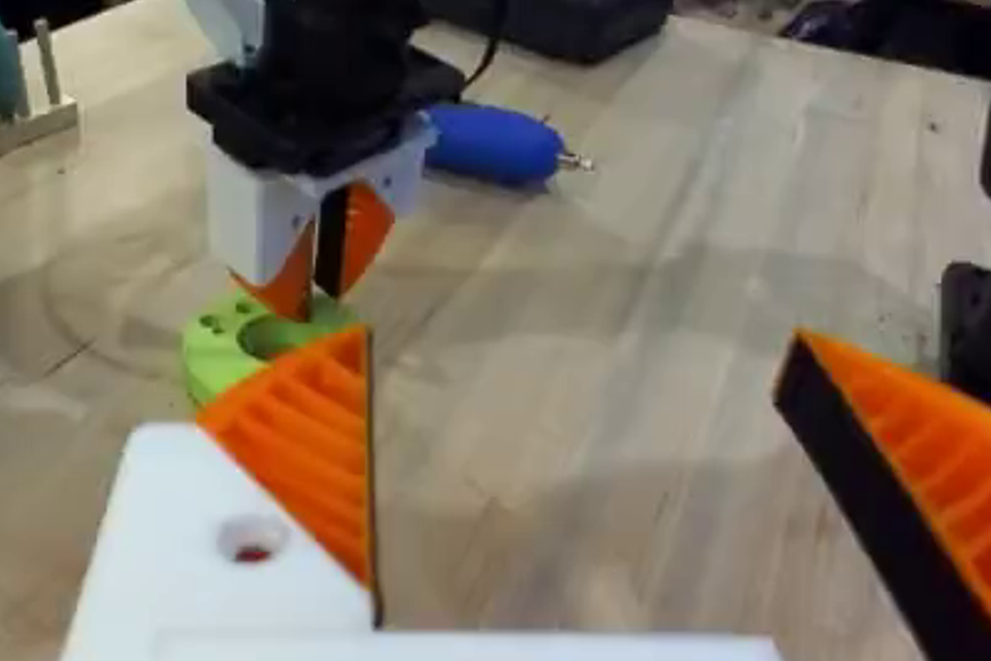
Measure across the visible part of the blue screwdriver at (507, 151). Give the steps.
True size ≈ 4.4 cm
Edge pixels: (501, 182), (515, 114)
Size in pixels = sqrt((515 - 501)^2 + (182 - 114)^2) = 69 px
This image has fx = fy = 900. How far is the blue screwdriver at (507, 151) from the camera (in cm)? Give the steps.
Depth = focal length * true size / size in pixels = 900 * 4.4 / 69 = 57.4 cm
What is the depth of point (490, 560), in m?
0.353
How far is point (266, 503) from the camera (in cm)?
14.0
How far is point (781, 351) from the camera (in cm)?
47.2
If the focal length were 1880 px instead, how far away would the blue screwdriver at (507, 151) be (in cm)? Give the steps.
Depth = focal length * true size / size in pixels = 1880 * 4.4 / 69 = 119.9 cm
